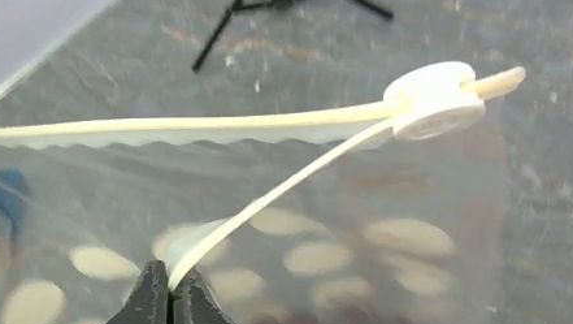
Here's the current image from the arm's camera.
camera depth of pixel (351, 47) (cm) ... 54
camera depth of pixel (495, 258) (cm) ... 40
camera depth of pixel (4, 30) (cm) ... 64
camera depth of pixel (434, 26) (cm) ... 53
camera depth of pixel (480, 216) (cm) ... 42
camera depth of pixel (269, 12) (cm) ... 58
